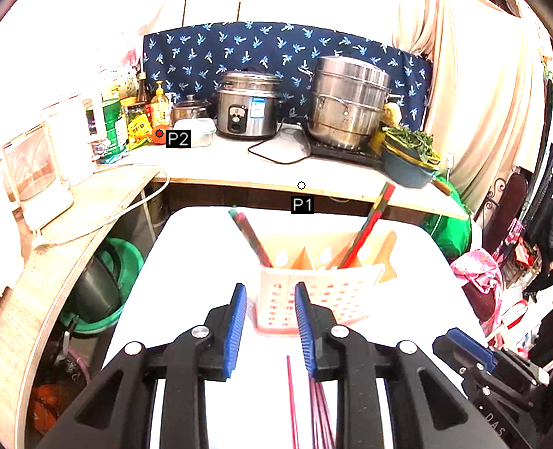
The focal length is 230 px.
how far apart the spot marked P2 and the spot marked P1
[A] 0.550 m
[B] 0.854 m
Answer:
A
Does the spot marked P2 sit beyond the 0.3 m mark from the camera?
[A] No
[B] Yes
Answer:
B
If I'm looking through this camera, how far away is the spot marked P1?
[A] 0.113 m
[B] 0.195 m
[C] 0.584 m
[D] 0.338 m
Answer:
C
